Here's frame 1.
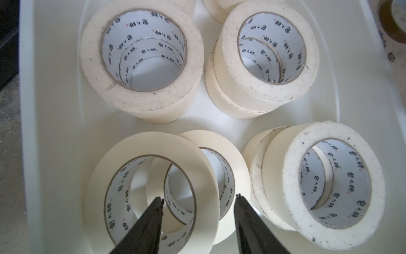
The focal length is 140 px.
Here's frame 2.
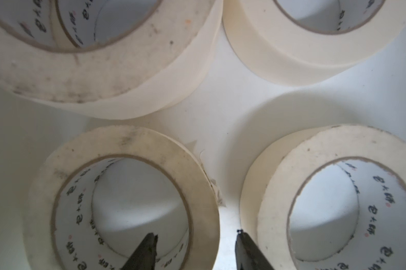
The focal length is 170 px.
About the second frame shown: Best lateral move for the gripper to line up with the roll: right.
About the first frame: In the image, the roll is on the left.
